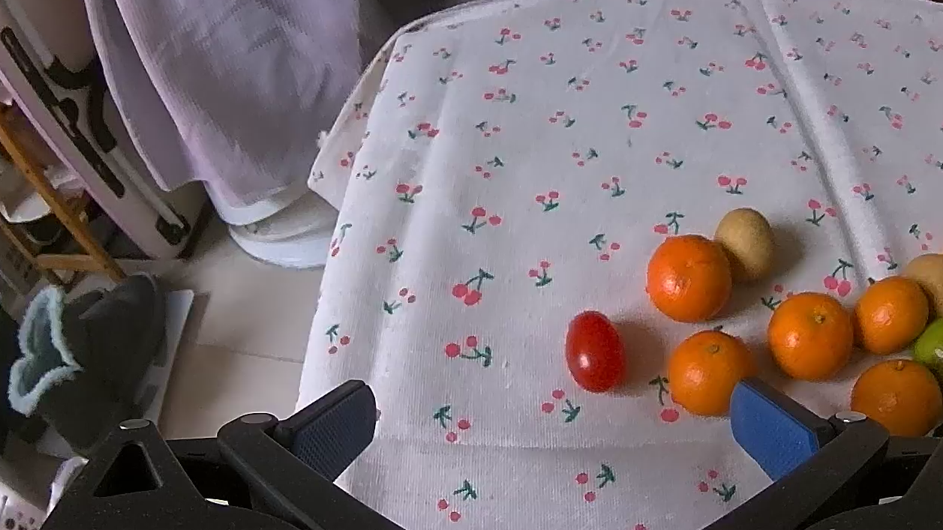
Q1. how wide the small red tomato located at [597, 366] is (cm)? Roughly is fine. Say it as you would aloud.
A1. Two centimetres

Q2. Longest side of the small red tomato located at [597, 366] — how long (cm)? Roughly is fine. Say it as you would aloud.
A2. Three centimetres

